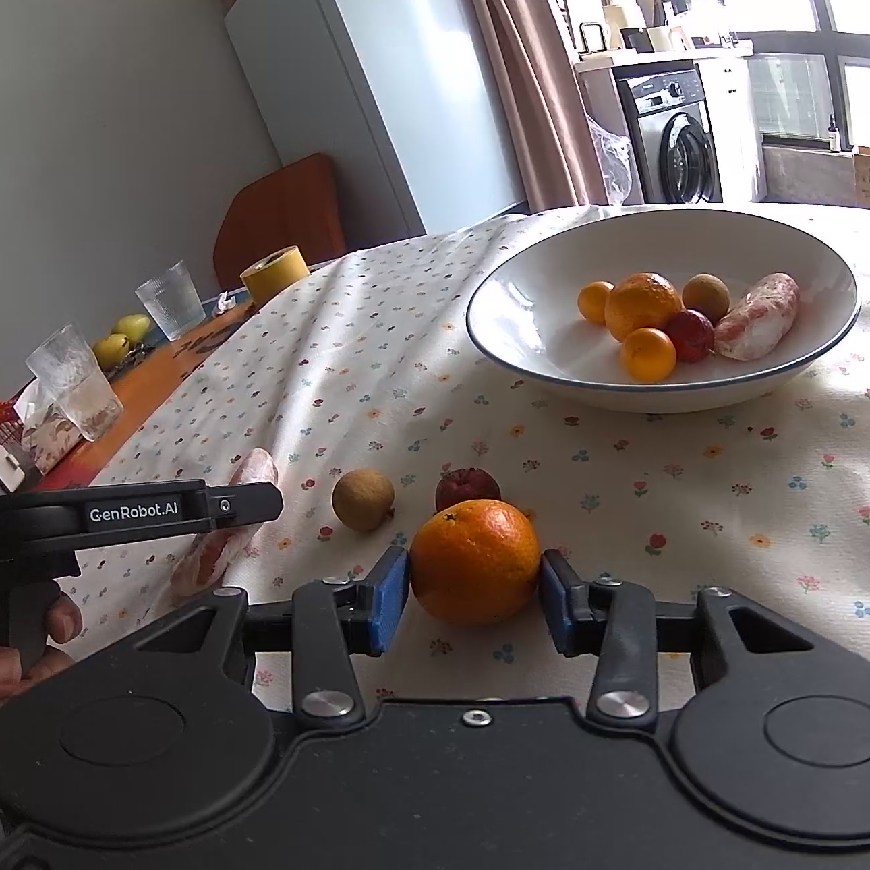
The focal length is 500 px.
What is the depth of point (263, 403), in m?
0.34
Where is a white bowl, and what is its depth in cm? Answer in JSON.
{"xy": [523, 320], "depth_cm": 27.4}
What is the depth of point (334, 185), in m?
1.02
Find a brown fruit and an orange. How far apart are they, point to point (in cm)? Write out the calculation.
Brown fruit: at (362, 497), depth ≈ 20.6 cm
Orange: at (475, 558), depth ≈ 12.5 cm
Difference across the image ≈ 4.8 cm
Depth difference = 20.6 - 12.5 = 8.1 cm
Total distance = sqrt(difference across the image^2 + depth difference^2) = sqrt(4.8^2 + 8.1^2) = 9.4 cm
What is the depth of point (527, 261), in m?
0.30
